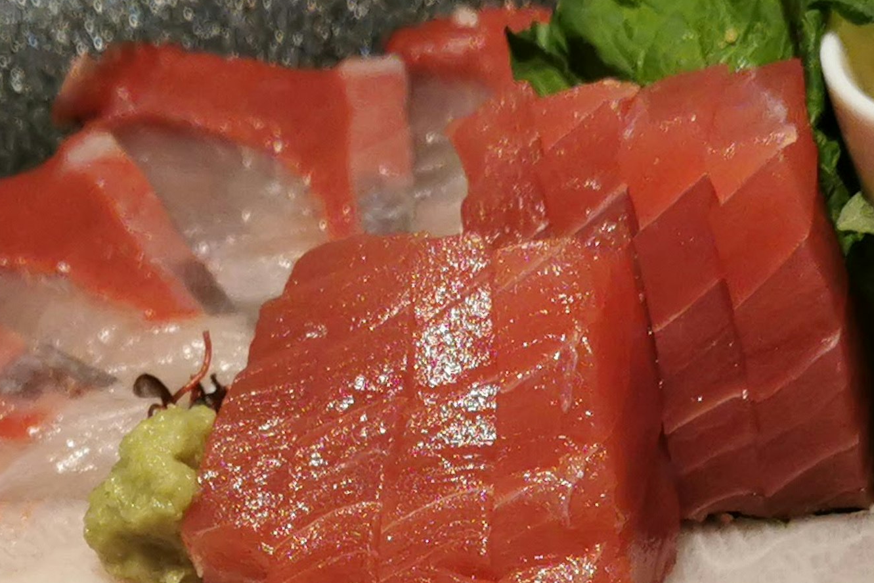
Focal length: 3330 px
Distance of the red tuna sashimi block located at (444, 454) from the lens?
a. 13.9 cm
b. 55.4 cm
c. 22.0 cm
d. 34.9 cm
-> d.
